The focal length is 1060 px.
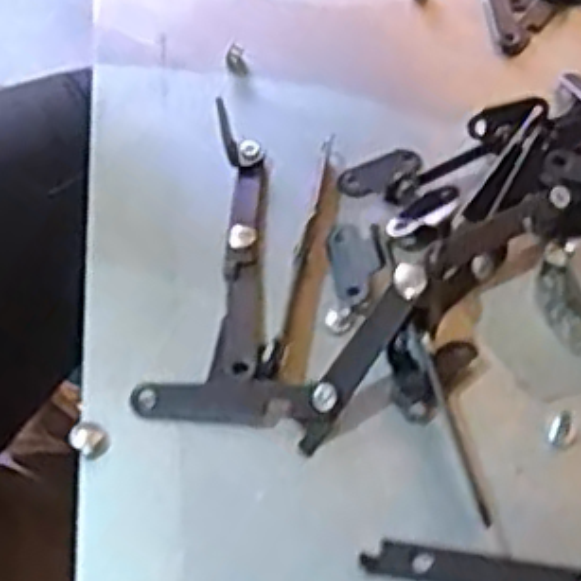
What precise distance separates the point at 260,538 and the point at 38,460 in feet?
1.403

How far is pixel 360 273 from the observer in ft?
0.977

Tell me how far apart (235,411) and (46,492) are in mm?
411

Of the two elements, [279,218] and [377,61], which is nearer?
[279,218]

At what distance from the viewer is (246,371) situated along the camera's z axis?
276 millimetres

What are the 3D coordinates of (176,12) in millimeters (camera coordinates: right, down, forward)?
(-42, -103, 383)

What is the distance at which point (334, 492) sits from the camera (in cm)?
26.0

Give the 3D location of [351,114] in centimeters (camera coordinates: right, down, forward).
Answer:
(2.0, -5.9, 34.7)

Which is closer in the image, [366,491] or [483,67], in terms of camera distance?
[366,491]

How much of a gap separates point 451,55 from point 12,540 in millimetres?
410

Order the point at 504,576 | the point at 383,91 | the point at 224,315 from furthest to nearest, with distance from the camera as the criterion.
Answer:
the point at 383,91 → the point at 224,315 → the point at 504,576

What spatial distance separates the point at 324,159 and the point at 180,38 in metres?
0.083

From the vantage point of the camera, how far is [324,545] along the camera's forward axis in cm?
25.1

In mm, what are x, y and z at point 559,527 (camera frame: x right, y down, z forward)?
(63, 55, 256)

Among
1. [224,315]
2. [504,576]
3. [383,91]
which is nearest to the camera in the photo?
[504,576]

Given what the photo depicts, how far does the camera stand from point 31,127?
57.5 centimetres

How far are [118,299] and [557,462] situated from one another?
123mm

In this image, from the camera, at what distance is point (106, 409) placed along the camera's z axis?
0.890 feet

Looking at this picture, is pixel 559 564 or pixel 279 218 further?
pixel 279 218

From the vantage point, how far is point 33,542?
0.640 metres

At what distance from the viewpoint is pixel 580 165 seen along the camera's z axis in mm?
315

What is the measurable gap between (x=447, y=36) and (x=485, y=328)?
0.444ft

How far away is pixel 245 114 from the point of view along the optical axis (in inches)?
13.58
